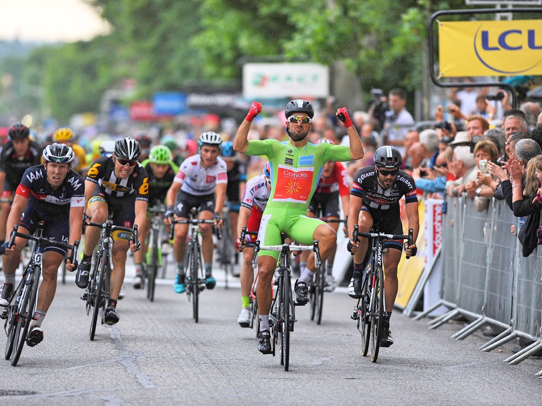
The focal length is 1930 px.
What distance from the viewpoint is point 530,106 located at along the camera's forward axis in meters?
24.9

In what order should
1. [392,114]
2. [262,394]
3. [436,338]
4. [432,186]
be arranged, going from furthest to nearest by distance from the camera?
[392,114] > [432,186] > [436,338] > [262,394]

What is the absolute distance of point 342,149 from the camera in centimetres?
1763

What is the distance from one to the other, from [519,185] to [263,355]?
291 centimetres

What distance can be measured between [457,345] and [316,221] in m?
3.46

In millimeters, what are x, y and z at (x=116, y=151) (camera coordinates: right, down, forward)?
(-1607, -533, 19977)

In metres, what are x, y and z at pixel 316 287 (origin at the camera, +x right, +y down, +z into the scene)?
(0.55, 1.01, 23.07)

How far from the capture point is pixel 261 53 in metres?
69.3

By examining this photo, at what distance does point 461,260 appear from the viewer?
22261 millimetres

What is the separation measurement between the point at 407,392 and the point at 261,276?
2.87 metres

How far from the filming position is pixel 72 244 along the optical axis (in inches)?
686

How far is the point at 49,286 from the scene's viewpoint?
1721 cm

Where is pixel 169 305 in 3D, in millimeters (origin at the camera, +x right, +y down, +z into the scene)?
(-1343, 1352, 25385)

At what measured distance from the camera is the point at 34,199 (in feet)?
58.4

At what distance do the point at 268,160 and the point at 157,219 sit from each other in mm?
10310

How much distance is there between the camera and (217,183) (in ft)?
80.4

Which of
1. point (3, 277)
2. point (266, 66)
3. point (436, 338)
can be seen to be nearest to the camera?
point (436, 338)

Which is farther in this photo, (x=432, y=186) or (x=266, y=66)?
(x=266, y=66)

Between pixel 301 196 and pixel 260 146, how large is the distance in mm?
589

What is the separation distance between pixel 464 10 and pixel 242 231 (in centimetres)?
626

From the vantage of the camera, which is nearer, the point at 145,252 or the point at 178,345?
the point at 178,345

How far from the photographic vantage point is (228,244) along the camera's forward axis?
30.9 meters

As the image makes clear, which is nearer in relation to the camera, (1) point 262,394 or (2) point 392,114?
(1) point 262,394
